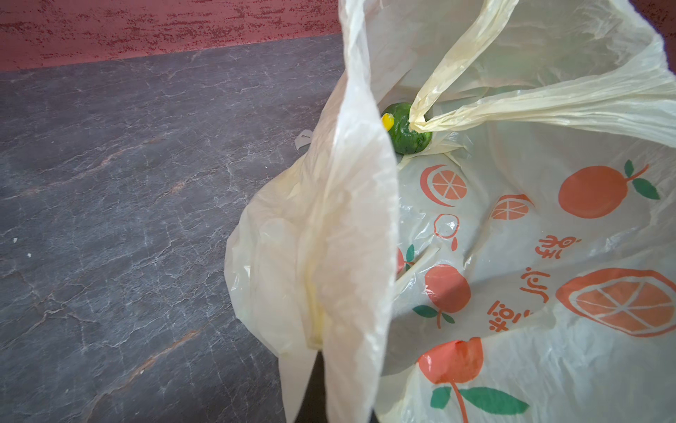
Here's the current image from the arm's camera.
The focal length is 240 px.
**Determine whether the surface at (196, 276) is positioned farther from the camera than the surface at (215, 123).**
No.

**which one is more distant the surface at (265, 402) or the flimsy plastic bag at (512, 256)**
flimsy plastic bag at (512, 256)

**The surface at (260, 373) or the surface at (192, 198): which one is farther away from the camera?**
surface at (192, 198)

